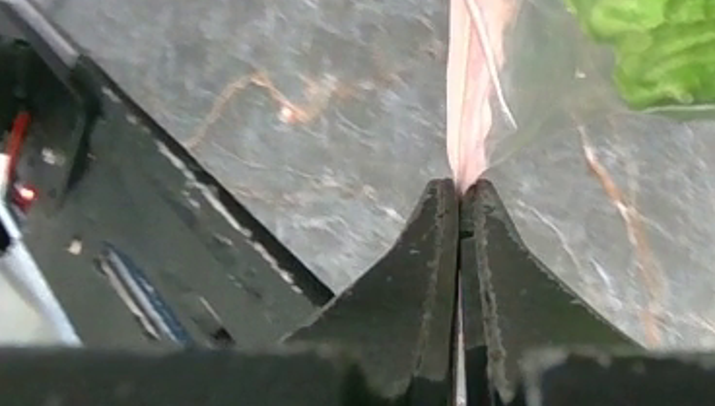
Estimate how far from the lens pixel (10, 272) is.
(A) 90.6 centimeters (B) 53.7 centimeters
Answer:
B
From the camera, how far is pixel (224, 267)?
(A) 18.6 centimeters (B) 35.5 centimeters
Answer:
B
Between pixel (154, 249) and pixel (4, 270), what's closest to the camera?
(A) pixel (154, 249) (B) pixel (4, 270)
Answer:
A
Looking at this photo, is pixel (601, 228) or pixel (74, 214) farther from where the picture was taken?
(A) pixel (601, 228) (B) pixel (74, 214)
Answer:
B
